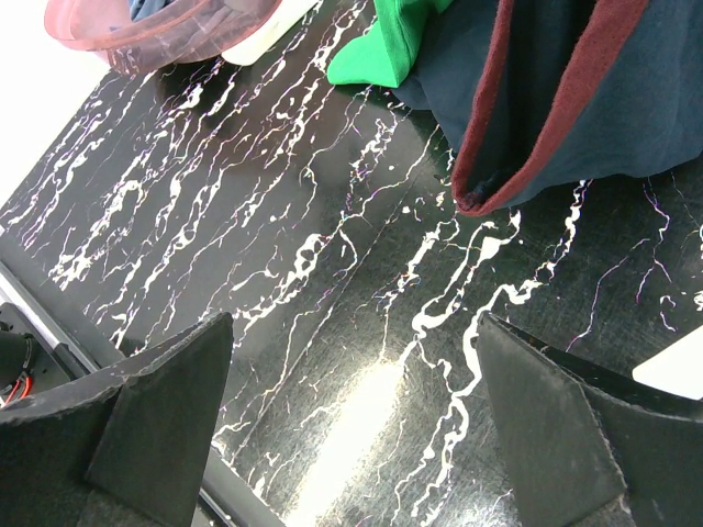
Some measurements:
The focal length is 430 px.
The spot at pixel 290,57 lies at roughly 51 centimetres from the camera.
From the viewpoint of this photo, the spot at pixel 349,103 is 44 centimetres away.
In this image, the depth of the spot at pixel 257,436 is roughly 34 centimetres.
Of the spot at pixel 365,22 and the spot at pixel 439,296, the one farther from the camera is the spot at pixel 365,22.
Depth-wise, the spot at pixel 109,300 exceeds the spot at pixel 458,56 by 11 centimetres.
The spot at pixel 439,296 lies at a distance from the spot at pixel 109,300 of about 37 centimetres.
